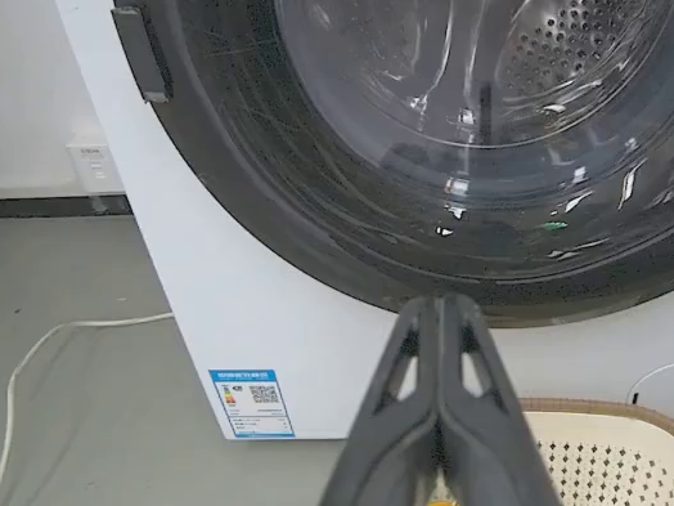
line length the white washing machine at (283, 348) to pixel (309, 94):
25.8 centimetres
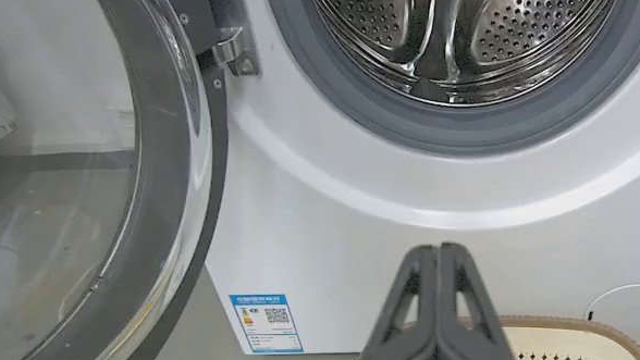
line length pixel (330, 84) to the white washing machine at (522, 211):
23.2 centimetres
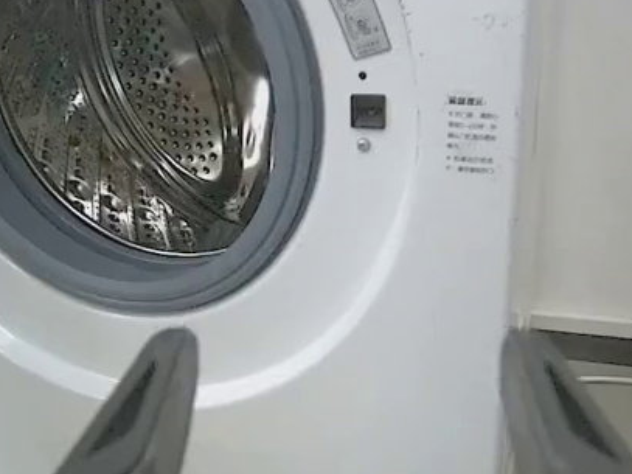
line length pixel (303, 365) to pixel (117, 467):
48.6 centimetres
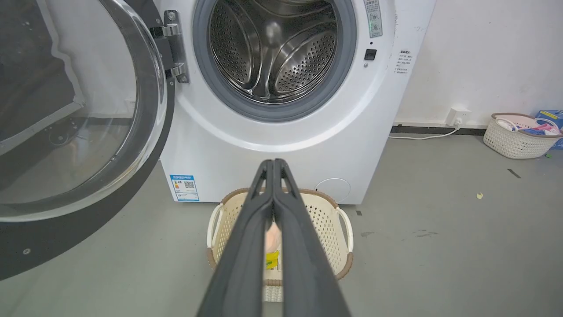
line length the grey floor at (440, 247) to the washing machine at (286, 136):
56.8 centimetres
